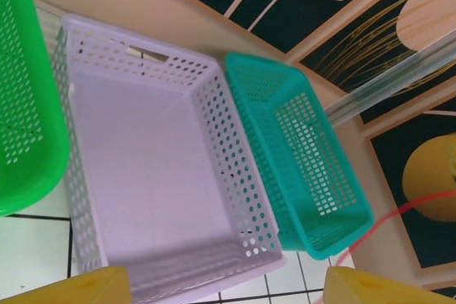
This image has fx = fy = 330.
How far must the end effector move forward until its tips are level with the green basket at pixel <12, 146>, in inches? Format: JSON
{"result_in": 8.8}
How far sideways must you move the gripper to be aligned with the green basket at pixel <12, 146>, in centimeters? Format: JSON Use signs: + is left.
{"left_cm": 20.7}
